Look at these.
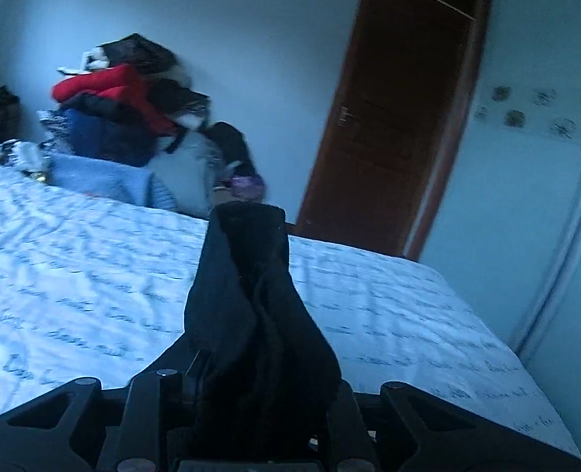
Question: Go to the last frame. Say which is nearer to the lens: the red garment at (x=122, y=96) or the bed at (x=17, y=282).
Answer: The bed.

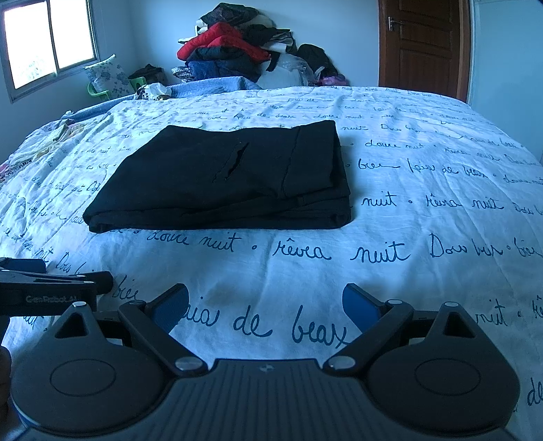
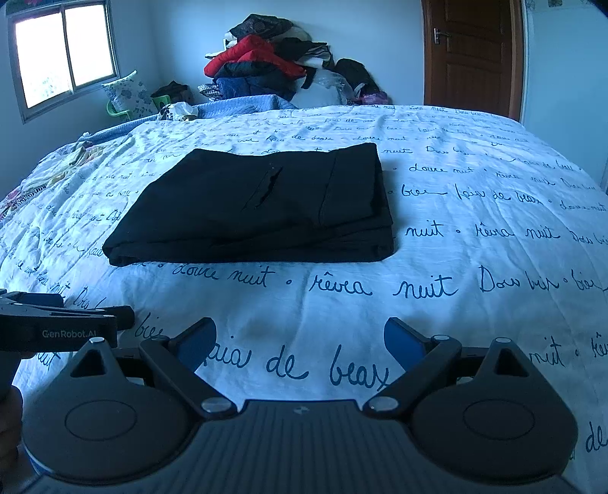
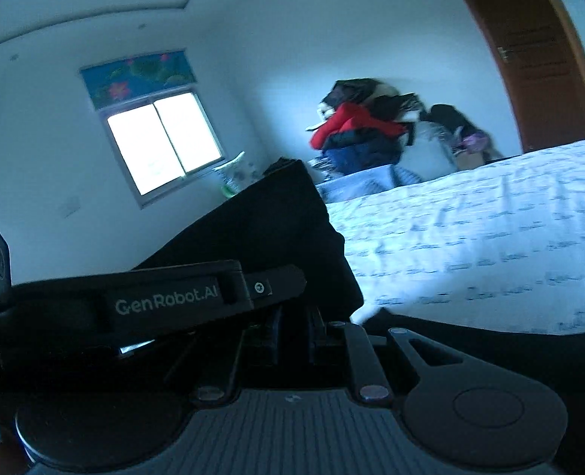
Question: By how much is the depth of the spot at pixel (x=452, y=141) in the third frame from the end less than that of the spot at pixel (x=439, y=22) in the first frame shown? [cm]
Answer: 191 centimeters.

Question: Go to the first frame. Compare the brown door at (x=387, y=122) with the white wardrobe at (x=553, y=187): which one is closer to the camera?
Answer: The white wardrobe.

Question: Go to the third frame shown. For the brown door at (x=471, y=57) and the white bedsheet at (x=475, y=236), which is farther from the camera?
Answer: The brown door.

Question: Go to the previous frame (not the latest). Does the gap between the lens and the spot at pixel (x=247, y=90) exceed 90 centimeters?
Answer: Yes.

